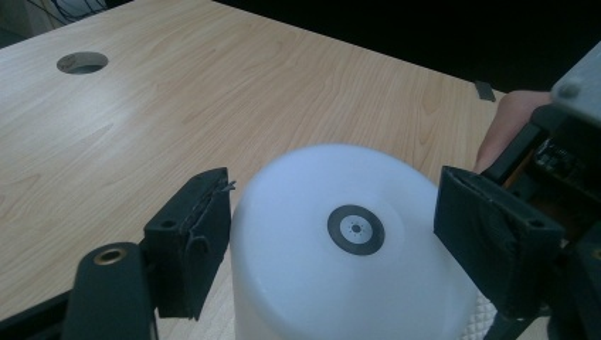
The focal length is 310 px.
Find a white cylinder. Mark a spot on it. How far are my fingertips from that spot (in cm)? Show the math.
Where the fingertips would meet: at (326, 190), depth ≈ 11.4 cm
White cylinder: at (347, 272), depth ≈ 8.3 cm
Forward = object depth - fingertip depth = 8.3 - 11.4 = -3.1 cm
Right of the fingertips ≈ 0.3 cm
Down from the fingertips ≈ 2.0 cm
Total distance = sqrt(forward^2 + right^2 + down^2) = sqrt((-3.1)^2 + 0.3^2 + 2.0^2) = 3.7 cm
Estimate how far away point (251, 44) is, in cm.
42.2
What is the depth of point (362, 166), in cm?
11.0
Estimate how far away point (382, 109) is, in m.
0.359
